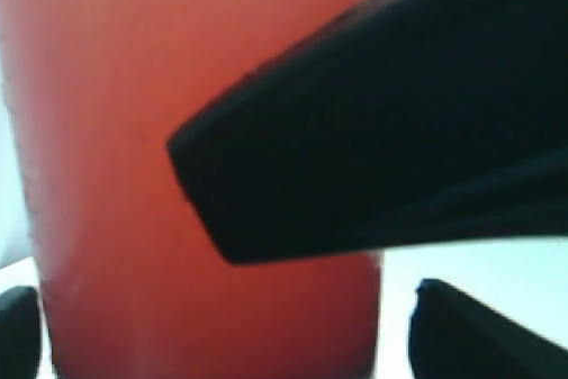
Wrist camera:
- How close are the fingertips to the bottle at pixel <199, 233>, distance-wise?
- 4.6 cm in a straight line.
